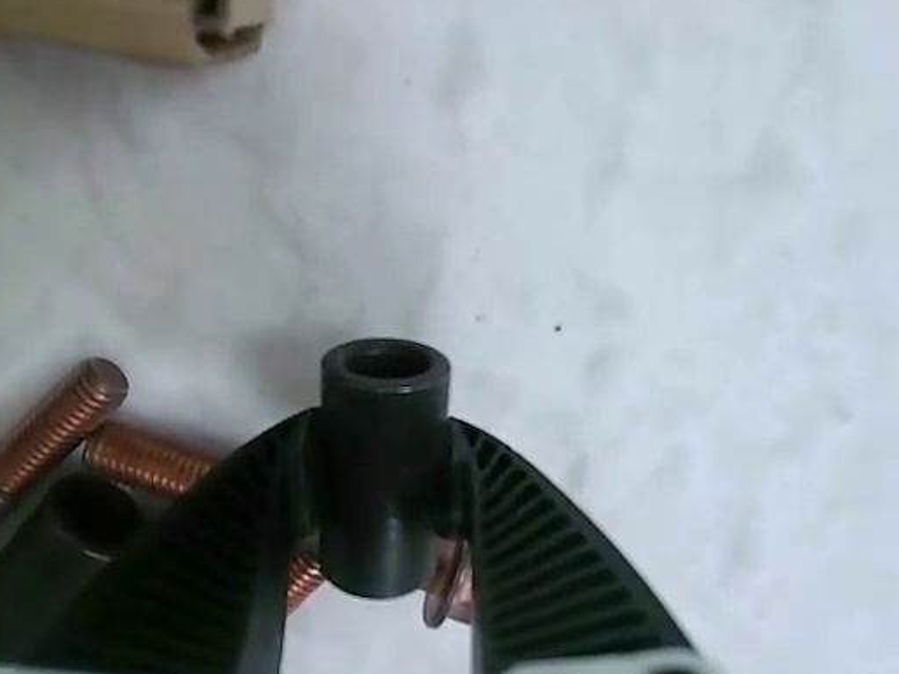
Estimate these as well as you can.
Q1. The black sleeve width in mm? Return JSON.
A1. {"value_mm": 21}

